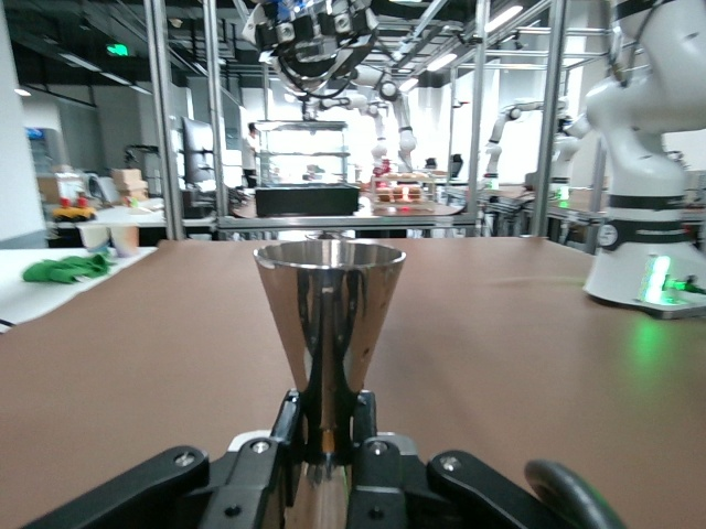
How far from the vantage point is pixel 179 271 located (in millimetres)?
977

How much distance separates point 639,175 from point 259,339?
2.142ft

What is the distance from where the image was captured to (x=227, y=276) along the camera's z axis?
933mm

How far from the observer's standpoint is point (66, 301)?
76.4cm

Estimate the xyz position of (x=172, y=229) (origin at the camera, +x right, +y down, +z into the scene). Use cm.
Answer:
(-55.3, -11.9, 128.3)

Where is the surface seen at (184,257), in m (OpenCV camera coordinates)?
(-0.451, -0.032, 1.122)

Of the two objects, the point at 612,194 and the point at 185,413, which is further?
the point at 612,194

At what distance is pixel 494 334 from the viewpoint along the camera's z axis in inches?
24.37

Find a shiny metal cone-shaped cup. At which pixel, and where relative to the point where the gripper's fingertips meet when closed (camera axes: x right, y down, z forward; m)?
[330,304], offset (0.003, -0.052, -0.042)

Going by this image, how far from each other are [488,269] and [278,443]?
926 millimetres

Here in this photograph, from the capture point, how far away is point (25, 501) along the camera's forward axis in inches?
12.26

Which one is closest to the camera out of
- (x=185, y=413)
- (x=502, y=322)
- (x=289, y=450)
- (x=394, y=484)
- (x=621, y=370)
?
(x=394, y=484)

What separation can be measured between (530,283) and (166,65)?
1.10 meters

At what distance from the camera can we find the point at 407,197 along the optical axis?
2252mm

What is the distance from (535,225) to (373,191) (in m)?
1.05

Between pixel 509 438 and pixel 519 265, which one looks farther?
pixel 519 265

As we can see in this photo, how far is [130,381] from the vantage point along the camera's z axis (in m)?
0.48

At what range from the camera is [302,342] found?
13.1 cm
